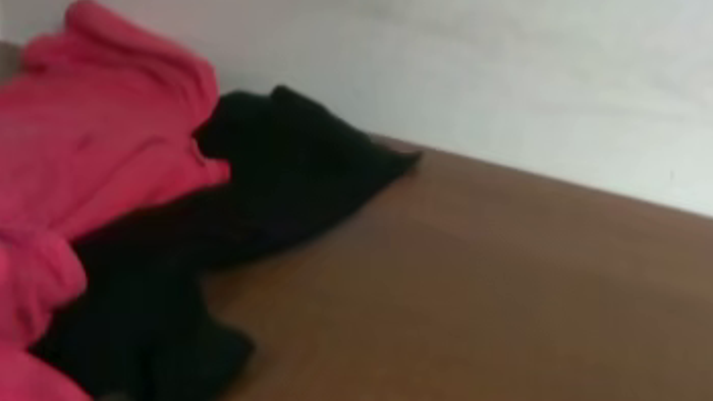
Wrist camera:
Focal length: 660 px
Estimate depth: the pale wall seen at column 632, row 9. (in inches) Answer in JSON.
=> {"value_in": 21.1}
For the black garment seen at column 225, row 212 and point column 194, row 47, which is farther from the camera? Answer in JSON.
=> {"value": "point column 194, row 47"}
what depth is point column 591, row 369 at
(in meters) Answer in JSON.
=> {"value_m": 0.393}
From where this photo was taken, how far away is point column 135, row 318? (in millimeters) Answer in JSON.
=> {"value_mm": 353}
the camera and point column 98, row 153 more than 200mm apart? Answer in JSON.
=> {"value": true}
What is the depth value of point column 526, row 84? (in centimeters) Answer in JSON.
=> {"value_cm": 59.3}
